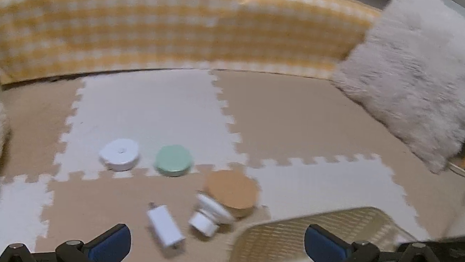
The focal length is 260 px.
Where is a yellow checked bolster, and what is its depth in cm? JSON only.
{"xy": [79, 16], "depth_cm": 40.2}
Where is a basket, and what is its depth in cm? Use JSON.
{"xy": [272, 244], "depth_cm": 24.7}
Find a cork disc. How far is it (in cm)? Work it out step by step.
Position in the image: (234, 190)
Edges: (206, 184), (257, 194)
Apparent size = sqrt((257 - 206)^2 + (194 - 184)^2) = 52 px
Actual size ≈ 6.6 cm
Distance from the camera = focal length * actual size / apparent size = 260 * 6.6 / 52 = 33.0 cm
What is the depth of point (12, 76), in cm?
44.1
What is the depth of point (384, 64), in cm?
47.7
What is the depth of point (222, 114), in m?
0.47
